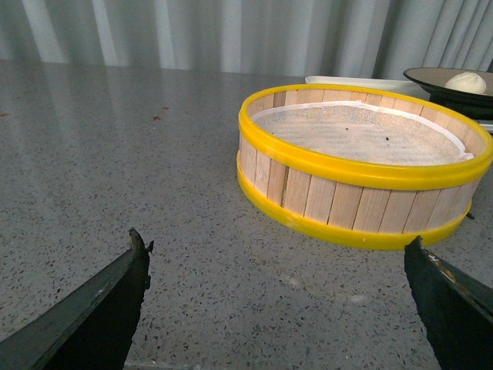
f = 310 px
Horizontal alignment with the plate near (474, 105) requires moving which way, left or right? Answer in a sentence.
In the photo, the plate near (474, 105) is found to the right of the gripper.
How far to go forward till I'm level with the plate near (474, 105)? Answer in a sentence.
The axial distance from the jaws to the plate near (474, 105) is 32.7 cm.
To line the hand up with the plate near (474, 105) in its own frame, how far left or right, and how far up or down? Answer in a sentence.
To center the plate near (474, 105) on the tool axis, the gripper moves 29.5 cm right and 3.7 cm down.
